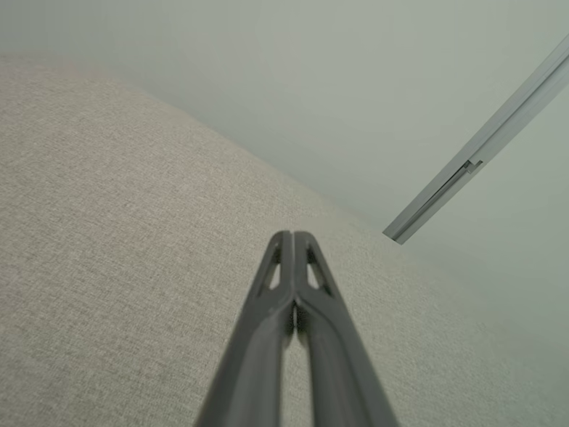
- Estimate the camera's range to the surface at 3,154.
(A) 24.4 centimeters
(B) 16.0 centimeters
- A
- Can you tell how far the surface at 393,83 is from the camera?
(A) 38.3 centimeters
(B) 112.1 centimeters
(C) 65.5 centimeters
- C
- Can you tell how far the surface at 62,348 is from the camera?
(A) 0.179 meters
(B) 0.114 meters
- A
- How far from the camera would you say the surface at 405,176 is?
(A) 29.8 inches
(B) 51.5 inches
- A
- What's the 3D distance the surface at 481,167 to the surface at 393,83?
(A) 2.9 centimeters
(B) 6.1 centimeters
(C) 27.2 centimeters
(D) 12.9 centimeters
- C
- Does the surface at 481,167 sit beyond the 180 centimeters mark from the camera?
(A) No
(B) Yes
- A
